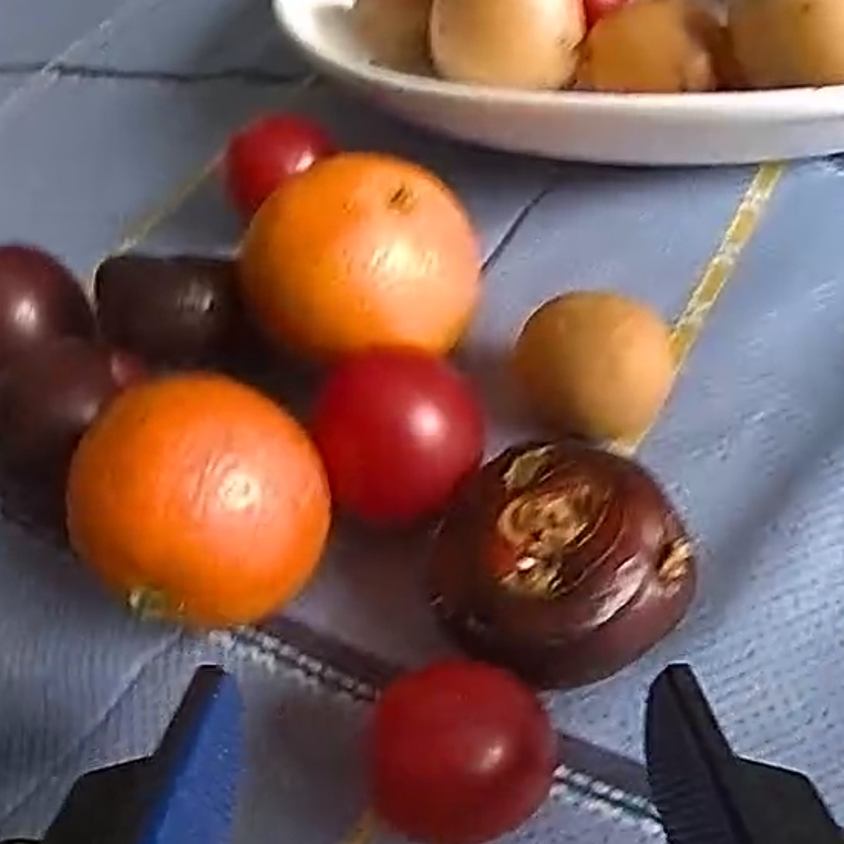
Any idea which is longer in real life, the small red tomato seen at x=463, y=748 or the dark purple fruit seen at x=558, y=569?
The dark purple fruit.
Toward which side of the frame must the orange seen at x=362, y=258 be moved to get to the dark purple fruit seen at x=558, y=569? Say left or right.
Right.
To get to the orange seen at x=362, y=258, does the small red tomato seen at x=463, y=748 need to travel up or down in the frame?
Up.
Toward the orange seen at x=362, y=258 in the image: is the dark purple fruit seen at x=558, y=569 moved up or down?
Up.
